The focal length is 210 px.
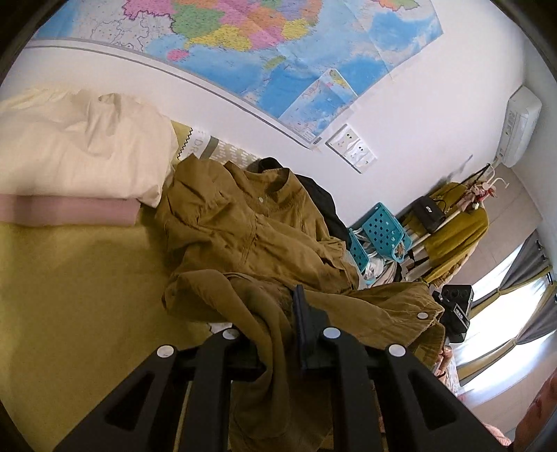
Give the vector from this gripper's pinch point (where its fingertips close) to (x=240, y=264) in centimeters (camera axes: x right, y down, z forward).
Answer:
(-4.8, -0.3, 14.0)

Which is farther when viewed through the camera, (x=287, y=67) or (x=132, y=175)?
(x=287, y=67)

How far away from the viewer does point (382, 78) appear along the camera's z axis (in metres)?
0.394

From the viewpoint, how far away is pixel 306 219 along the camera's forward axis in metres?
0.486

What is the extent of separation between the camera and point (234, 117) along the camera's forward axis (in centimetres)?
40.7

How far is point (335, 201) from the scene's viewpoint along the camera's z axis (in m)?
0.828

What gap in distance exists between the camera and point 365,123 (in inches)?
20.73

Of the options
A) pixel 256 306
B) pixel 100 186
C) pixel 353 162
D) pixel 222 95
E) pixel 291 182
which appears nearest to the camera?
pixel 256 306

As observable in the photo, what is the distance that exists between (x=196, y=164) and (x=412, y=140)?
2.556ft

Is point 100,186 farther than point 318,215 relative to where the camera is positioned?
No

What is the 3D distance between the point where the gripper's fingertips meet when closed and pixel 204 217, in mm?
178

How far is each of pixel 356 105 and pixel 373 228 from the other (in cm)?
67.0

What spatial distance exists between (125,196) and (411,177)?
109.1cm

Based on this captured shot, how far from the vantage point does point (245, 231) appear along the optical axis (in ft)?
0.976

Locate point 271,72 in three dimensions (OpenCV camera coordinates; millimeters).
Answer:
(-14, -338, 335)

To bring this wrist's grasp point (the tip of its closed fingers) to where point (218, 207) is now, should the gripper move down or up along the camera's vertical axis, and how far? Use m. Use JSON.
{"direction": "up", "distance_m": 0.079}

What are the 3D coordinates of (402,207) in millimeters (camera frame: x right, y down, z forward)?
(735, -194, 1111)

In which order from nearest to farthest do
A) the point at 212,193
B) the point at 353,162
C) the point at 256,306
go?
the point at 256,306, the point at 212,193, the point at 353,162

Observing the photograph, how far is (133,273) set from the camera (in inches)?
8.12

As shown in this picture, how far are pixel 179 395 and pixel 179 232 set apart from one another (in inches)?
8.42

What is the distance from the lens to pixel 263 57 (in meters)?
0.302

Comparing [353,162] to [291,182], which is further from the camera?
[353,162]

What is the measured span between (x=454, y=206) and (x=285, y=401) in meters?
1.352

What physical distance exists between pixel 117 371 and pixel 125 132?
25.9 cm

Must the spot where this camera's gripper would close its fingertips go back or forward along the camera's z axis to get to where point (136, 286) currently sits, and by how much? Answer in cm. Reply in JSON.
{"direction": "forward", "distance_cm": 7.0}

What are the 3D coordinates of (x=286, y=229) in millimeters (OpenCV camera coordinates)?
(15, -19, 384)

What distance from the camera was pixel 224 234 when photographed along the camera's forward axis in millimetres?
274
